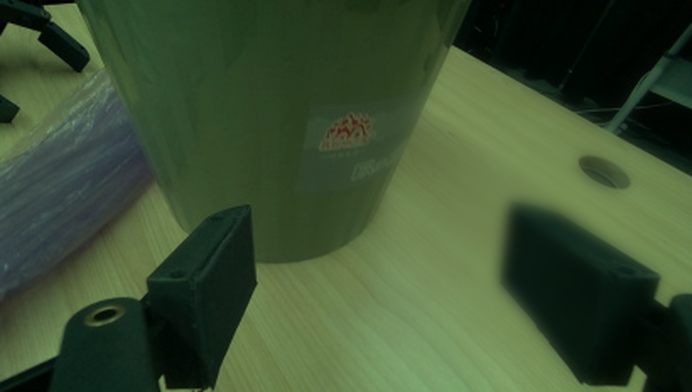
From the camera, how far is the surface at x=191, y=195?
Close to 193 mm.
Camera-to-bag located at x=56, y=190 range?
213 mm from the camera.
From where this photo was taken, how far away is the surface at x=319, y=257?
The depth is 242 mm.
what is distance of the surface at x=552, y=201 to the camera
It's roughly 318 mm from the lens.
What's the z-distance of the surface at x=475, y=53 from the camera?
The depth is 1707 mm.
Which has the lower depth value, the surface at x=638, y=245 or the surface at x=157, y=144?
The surface at x=157, y=144 is closer.
